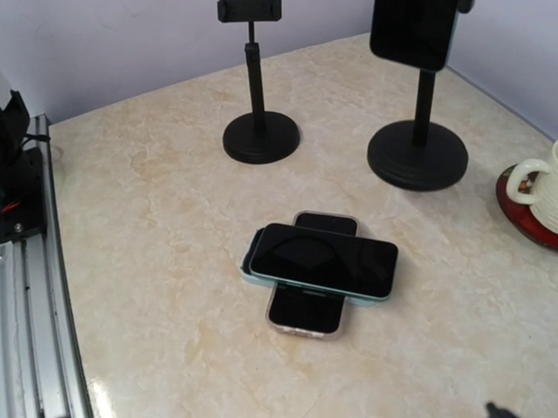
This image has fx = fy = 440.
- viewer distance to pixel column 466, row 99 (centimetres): 70
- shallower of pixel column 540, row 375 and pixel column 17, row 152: pixel column 540, row 375
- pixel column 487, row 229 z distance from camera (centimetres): 50
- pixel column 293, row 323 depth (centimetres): 41
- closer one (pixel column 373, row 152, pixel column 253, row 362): pixel column 253, row 362
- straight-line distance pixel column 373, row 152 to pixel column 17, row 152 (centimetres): 47
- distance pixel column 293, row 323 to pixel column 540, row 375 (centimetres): 25
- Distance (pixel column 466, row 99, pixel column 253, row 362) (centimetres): 56
